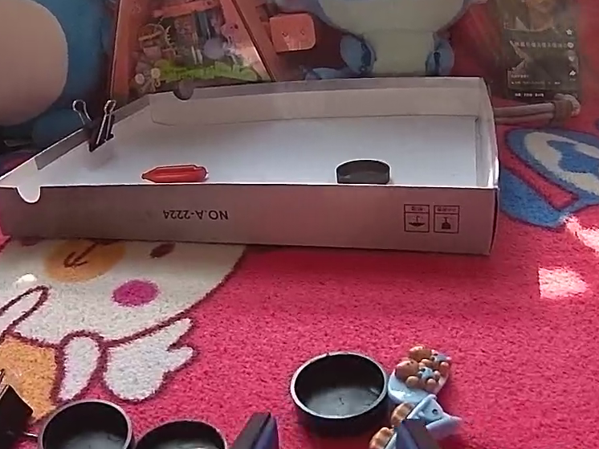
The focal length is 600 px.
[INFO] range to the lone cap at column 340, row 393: 21 cm
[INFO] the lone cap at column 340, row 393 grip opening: 3 cm
